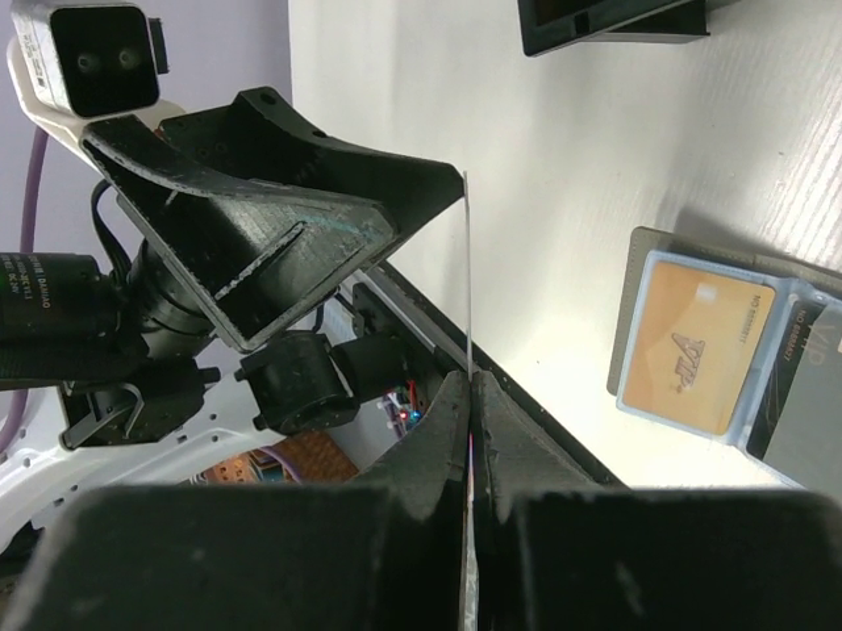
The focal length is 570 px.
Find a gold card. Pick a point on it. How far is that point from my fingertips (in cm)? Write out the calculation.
Where the fingertips would meet: pixel (469, 381), depth ≈ 15.0 cm
Gold card: pixel (705, 314), depth ≈ 26.8 cm
Forward = object depth - fingertip depth = 26.8 - 15.0 = 11.8 cm
Right of the fingertips ≈ 11.0 cm
Down from the fingertips ≈ -1.8 cm
Distance = √(forward² + right² + down²) = √(11.8² + 11.0² + (-1.8)²) = 16.2 cm
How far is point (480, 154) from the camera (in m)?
0.405
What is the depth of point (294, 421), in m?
0.471
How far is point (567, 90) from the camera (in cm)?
32.7
